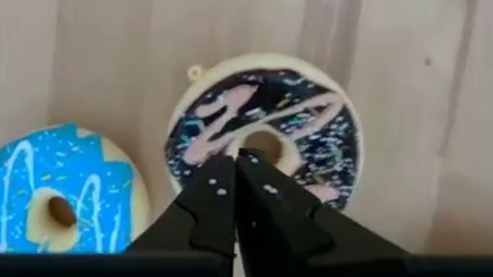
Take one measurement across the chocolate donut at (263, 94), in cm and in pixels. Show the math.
Actual span: about 7.5 cm
Edge pixels: (175, 113), (361, 139)
Apparent span = sqrt((361 - 175)^2 + (139 - 113)^2) = 188 px
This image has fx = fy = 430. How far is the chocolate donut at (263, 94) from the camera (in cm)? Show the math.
Depth = focal length * actual span / apparent span = 430 * 7.5 / 188 = 17.2 cm
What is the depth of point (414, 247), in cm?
19.3
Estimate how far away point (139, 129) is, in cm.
20.6
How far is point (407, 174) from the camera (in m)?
0.19
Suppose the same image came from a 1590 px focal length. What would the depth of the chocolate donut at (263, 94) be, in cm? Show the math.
Depth = focal length * actual span / apparent span = 1590 * 7.5 / 188 = 63.4 cm
